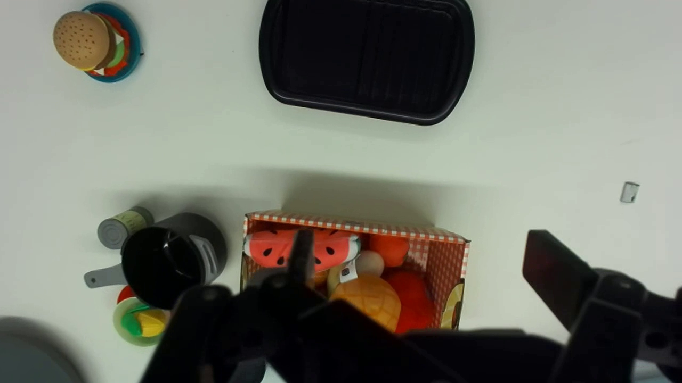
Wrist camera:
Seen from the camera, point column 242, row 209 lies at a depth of 22 in.
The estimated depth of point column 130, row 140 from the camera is 21 in.
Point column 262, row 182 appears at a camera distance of 21 in.
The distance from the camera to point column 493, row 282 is 21 in.
